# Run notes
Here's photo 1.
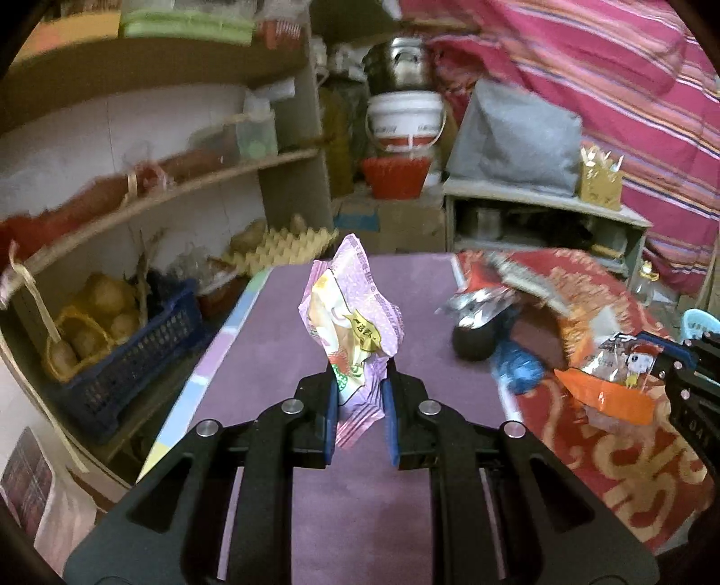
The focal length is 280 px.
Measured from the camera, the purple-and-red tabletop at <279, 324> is 382 millimeters away.
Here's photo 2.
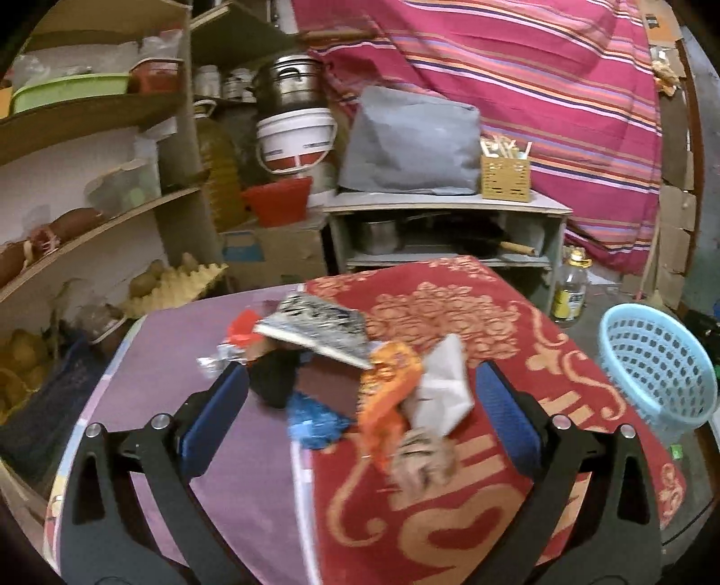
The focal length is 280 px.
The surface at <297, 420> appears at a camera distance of 215 millimeters.
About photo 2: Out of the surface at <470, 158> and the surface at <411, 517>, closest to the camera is the surface at <411, 517>.
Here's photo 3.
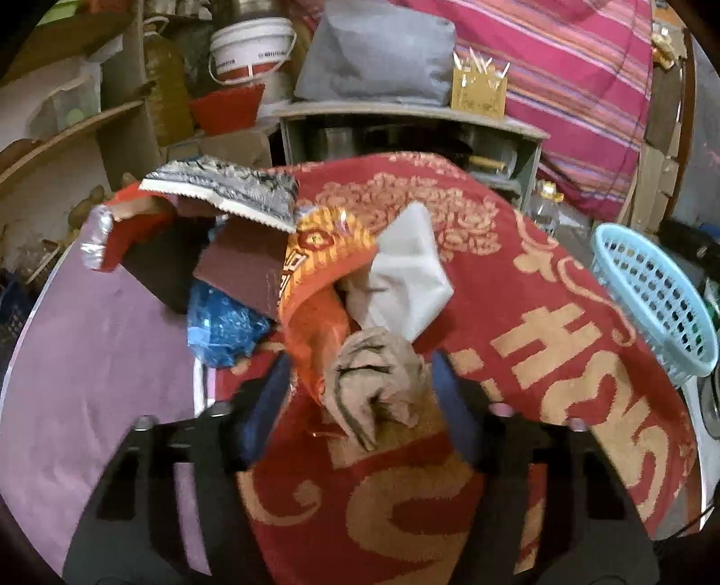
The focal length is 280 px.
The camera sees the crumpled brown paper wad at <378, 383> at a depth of 102 millimeters.
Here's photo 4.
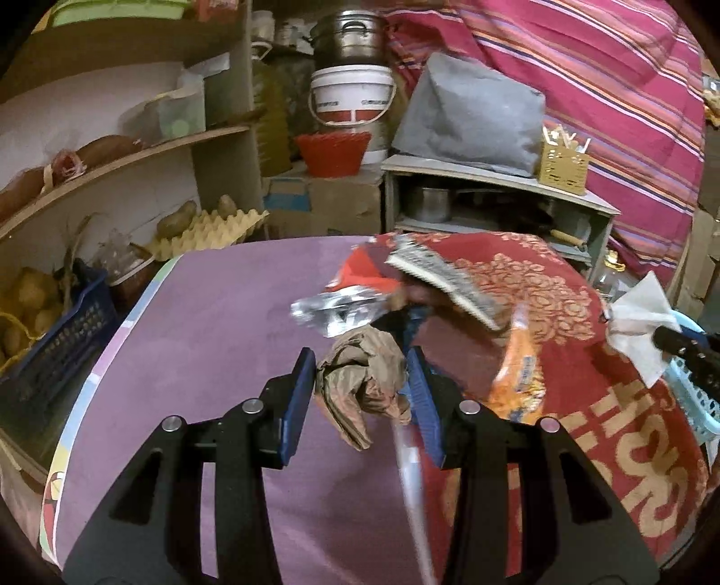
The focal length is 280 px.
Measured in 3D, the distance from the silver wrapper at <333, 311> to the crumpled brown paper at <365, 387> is 61 millimeters.
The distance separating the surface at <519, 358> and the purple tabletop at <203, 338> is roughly 306 millimeters.
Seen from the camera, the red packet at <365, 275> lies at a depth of 177 millimeters.
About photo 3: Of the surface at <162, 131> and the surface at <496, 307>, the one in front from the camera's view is the surface at <496, 307>.
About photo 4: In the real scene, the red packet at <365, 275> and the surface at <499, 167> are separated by 757 millimeters, point to point.
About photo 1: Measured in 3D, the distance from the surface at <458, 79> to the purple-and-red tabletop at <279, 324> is 1193 millimeters.
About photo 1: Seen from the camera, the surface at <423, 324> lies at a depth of 351 millimeters.
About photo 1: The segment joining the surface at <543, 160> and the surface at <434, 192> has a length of 395 millimeters.
